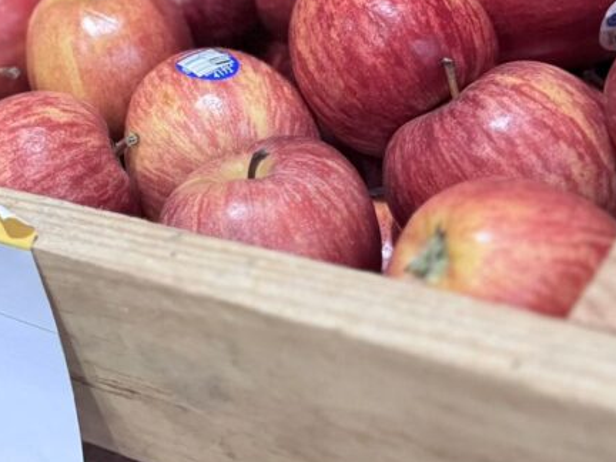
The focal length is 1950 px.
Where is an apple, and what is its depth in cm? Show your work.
Location: (509, 140)
Edge pixels: (387, 149), (609, 134)
Span in pixels = sqrt((609 - 387)^2 + (149 - 134)^2) = 223 px
True span: about 7.1 cm
Depth = focal length * true span / span in pixels = 1950 * 7.1 / 223 = 62.1 cm
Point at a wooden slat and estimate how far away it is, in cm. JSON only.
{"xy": [277, 405], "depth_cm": 55.2}
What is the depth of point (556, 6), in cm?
68.4
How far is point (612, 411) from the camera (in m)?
0.481
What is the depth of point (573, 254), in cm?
55.0
